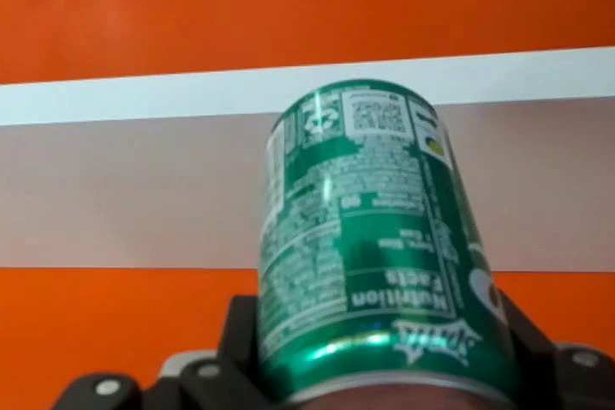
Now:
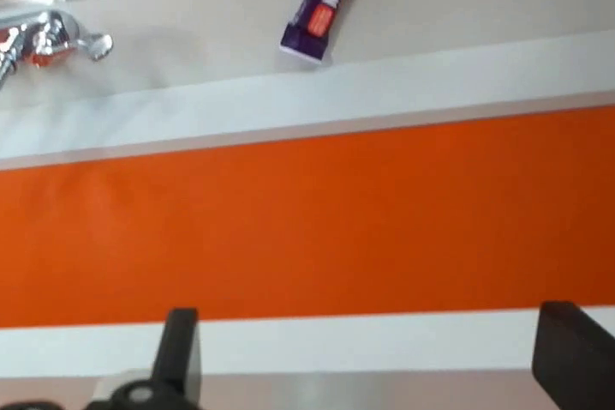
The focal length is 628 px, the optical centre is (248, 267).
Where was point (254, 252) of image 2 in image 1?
[272, 36]
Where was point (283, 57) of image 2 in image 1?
out of view
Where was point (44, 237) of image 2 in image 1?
[56, 22]
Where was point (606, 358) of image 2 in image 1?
on the gripper
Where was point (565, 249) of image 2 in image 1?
[582, 29]
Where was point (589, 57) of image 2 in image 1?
out of view
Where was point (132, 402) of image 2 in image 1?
on the gripper
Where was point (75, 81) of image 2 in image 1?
out of view
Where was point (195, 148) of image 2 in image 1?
out of view
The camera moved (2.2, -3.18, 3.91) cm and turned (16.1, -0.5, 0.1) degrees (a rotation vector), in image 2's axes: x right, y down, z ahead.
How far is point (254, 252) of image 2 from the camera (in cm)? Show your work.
Match in image 1: (272, 36)
Lens distortion: small
Without the rotation = (272, 36) rotated by (-16.1, 0.5, -0.1) degrees = (276, 222)
Disparity in y = 222 - 252 = -30 px
Pixels from centre = 222 - 267 = -45 px
Depth = (focal length * move down - pixels from centre * move ahead) / disparity = (628 * (-3.18) - (-45) * 3.91) / (-30) = (-1997.04 - (-175.95)) / (-30) = -1821.09 / (-30) = 60.7 cm
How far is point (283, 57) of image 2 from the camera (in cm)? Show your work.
Match in image 1: out of view, so can't triangulate
Estimated depth ~ 72.0 cm
